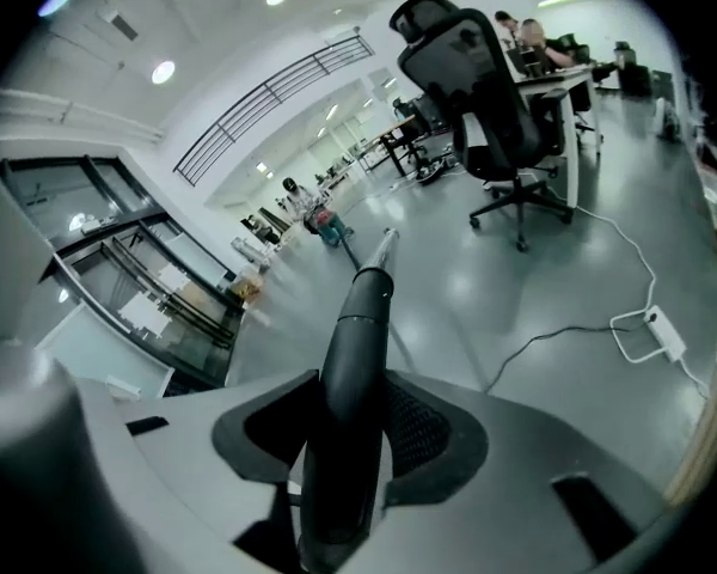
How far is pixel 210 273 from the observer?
10.160 ft

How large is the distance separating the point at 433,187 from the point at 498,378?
2048mm

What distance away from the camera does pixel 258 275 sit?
374.6cm

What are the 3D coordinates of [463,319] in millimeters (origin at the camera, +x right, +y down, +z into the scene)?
(516, 162, 821)

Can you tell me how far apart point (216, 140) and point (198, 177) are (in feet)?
3.575

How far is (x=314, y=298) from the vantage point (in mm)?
1905

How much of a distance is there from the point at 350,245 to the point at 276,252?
382.1cm

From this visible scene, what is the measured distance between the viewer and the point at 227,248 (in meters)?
3.607

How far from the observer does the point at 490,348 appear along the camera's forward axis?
0.660 meters

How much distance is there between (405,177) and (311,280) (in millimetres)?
2248

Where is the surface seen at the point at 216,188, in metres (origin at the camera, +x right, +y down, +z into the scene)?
(-3.702, -2.603, 3.608)

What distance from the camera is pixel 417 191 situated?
2.045 m

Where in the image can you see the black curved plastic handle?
[354,334]

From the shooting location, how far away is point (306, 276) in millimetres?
2433

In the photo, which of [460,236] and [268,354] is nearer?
[460,236]

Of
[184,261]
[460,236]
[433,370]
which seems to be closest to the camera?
[433,370]

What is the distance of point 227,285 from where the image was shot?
135.86 inches

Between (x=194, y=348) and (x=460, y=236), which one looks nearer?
(x=460, y=236)
